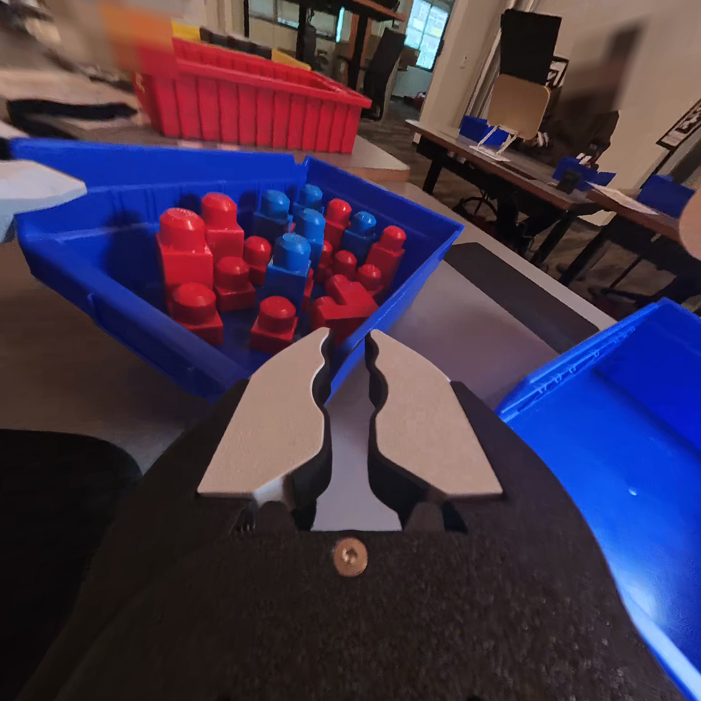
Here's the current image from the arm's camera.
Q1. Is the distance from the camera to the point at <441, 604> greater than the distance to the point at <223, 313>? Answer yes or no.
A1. No.

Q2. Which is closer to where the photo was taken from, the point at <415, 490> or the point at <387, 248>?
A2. The point at <415, 490> sits closer.

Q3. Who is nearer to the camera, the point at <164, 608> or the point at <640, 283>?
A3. Should be the point at <164, 608>.

